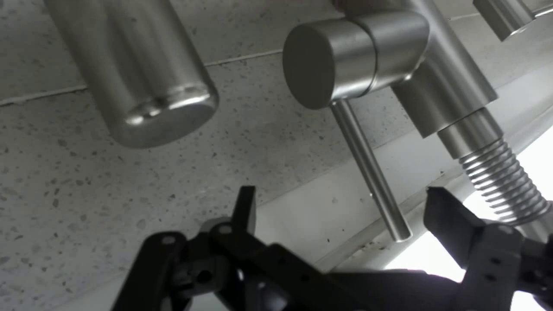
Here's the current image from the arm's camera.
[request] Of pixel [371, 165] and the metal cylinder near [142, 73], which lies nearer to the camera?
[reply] The metal cylinder near [142, 73]
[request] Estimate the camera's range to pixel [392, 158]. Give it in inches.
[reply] Approx. 10.3 inches
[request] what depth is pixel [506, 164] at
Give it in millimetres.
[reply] Approx. 179 millimetres
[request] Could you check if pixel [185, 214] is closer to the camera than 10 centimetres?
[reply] Nope
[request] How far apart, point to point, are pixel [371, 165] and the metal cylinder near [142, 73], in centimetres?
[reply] Approx. 11.4 centimetres
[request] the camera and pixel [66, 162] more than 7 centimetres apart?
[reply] Yep
